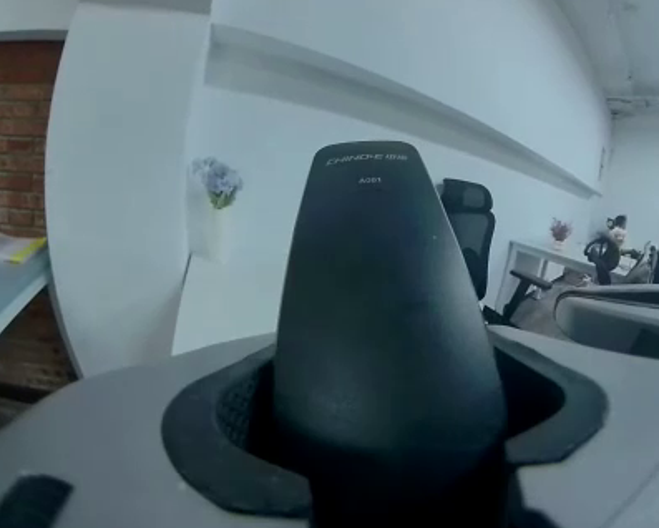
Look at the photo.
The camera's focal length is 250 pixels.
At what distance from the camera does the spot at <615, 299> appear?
4.1 in
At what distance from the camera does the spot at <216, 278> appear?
29.5 in
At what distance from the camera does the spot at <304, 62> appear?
28.6 in
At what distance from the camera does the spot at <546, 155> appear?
52.7 in
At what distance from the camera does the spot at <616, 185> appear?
90.1 in
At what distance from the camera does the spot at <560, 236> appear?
56.7 in
